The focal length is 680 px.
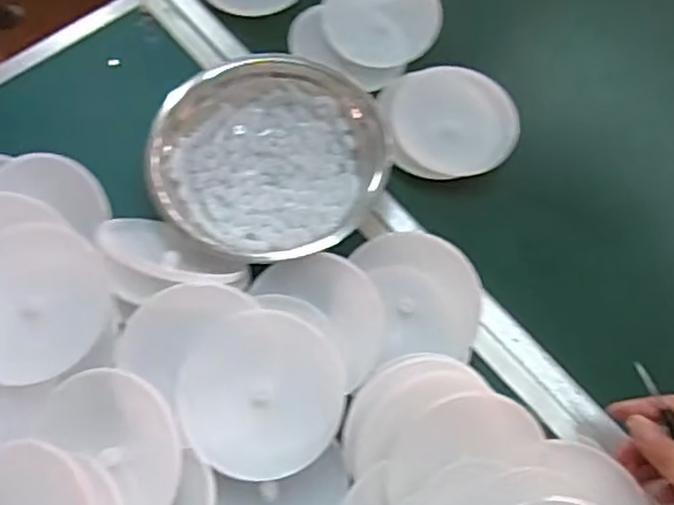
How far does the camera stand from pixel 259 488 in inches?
18.81

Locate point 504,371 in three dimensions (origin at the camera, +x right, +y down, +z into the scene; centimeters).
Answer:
(13.3, 9.5, 54.3)

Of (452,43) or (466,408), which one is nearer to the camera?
(466,408)

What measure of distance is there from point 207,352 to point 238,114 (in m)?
0.23

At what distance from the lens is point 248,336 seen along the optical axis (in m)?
0.48

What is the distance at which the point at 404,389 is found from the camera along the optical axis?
462 mm

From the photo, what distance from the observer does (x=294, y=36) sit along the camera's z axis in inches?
25.70

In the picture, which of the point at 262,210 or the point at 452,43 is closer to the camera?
the point at 262,210

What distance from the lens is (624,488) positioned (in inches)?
17.69

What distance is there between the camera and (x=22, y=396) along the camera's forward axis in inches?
18.34

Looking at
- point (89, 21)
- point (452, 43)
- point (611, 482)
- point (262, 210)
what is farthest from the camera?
point (452, 43)

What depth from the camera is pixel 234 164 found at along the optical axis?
59.8 centimetres

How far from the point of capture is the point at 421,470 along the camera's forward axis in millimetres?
450

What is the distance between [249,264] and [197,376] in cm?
10.6

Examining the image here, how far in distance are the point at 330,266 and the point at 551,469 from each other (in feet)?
0.68

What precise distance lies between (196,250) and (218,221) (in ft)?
0.13

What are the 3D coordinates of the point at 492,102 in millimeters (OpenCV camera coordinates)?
(141, -137, 623)

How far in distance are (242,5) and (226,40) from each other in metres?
0.05

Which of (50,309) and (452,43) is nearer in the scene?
(50,309)

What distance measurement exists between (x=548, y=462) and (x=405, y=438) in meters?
0.10

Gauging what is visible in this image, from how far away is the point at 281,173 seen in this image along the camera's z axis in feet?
1.95

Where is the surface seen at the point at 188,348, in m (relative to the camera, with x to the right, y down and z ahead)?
(-0.101, 0.066, 0.468)

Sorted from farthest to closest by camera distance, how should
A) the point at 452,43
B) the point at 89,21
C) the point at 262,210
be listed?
the point at 452,43 > the point at 89,21 > the point at 262,210
